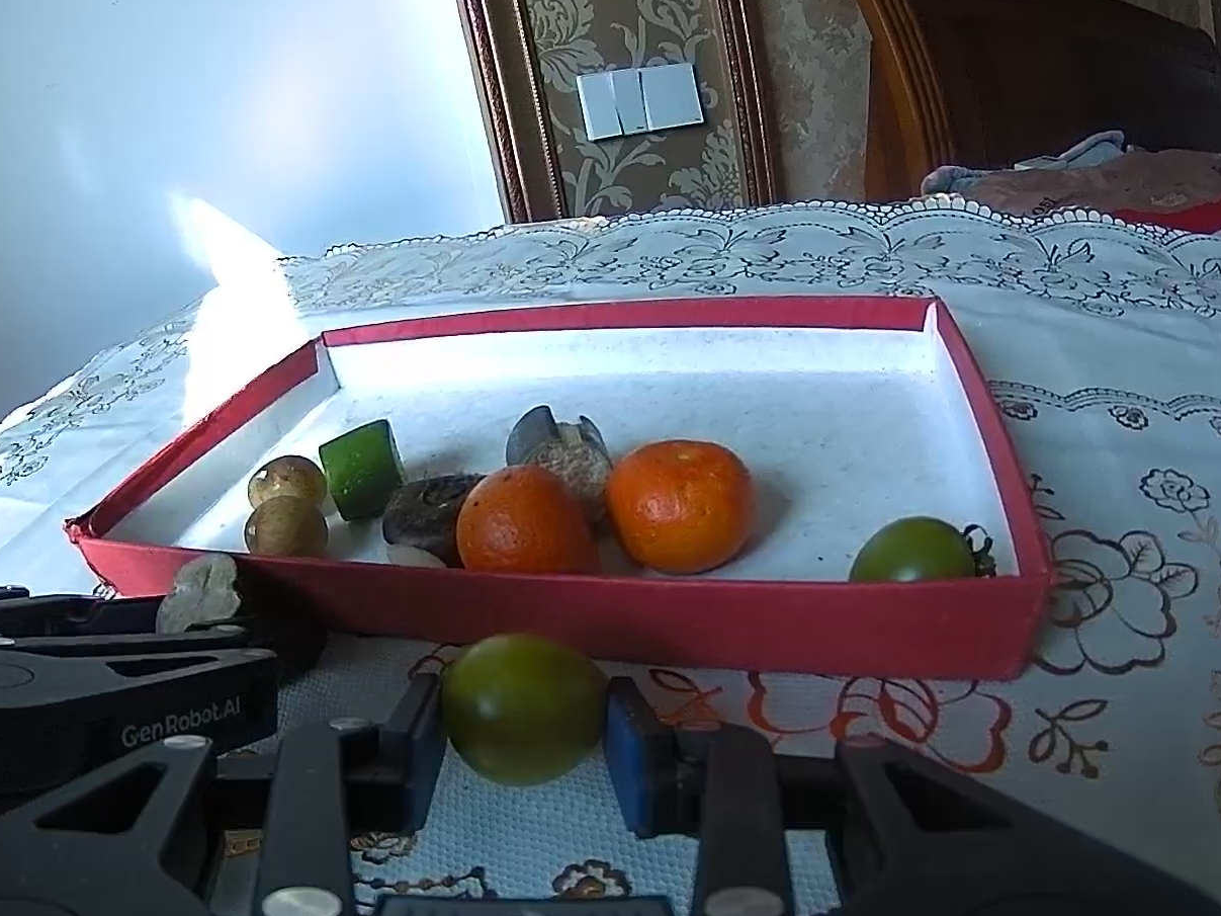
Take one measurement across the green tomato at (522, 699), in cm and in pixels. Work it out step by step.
Real size ≈ 2.8 cm
Opposite edges: (516, 784), (528, 635)
Size in the image = √((528 − 516)² + (784 − 635)²) = 149 px
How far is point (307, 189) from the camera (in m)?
0.872
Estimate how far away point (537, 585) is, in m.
0.180
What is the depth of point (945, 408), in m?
0.262
